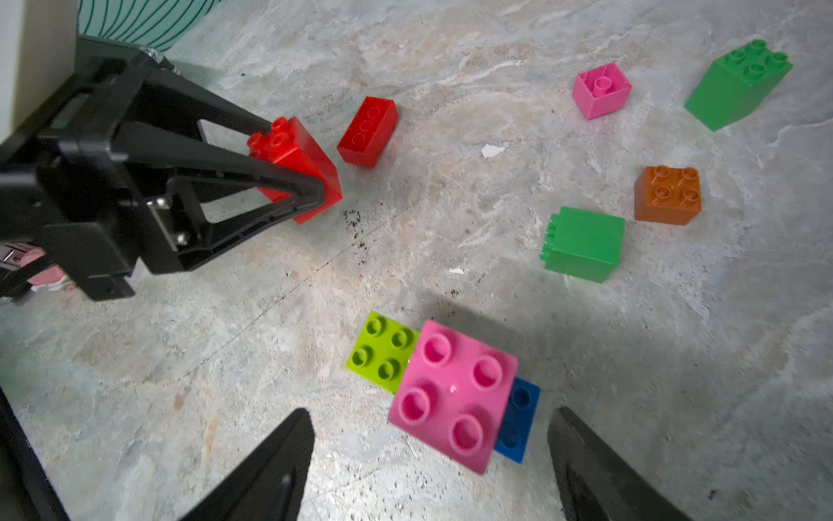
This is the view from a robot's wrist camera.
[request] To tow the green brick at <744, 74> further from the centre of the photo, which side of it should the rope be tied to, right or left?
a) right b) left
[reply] a
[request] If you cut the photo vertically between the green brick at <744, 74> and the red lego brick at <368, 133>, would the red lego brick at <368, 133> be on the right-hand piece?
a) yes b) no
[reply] b
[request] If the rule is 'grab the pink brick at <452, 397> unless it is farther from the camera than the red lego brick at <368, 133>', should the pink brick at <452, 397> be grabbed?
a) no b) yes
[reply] b
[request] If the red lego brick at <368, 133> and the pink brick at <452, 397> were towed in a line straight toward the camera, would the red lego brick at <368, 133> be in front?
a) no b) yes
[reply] a
